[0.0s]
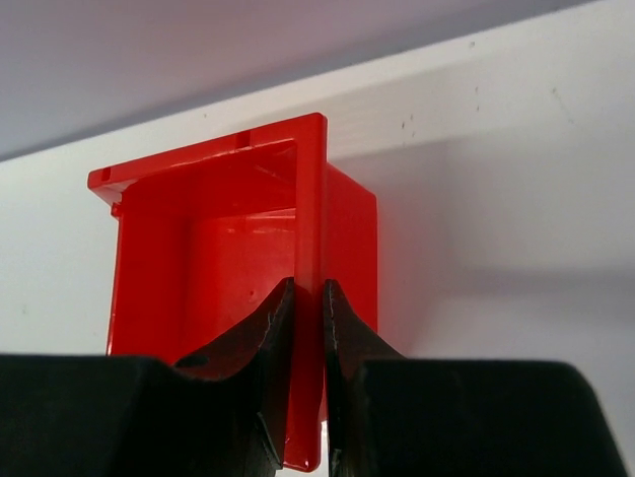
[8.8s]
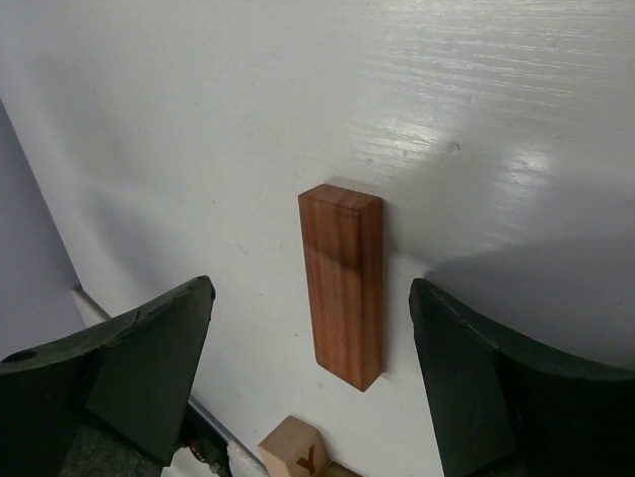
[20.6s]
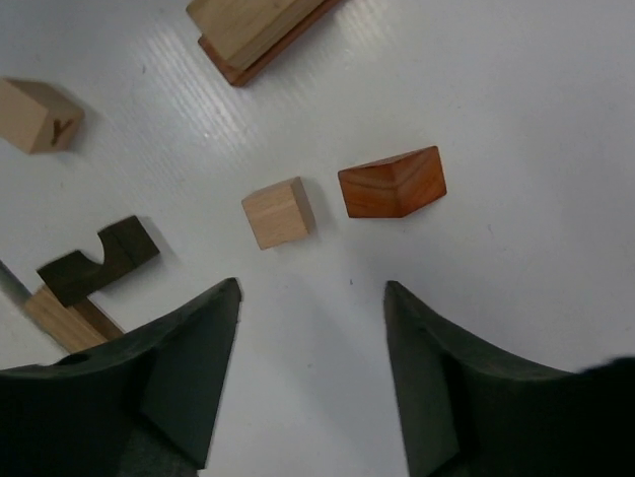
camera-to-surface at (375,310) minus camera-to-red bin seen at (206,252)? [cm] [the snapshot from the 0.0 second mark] -4.6 centimeters
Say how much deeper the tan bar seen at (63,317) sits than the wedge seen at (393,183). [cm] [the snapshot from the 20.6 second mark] 6.4 centimeters
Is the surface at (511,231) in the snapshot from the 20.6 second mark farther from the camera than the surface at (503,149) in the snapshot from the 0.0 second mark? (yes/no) Yes
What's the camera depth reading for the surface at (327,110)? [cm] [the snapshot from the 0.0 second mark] 22.6 centimeters
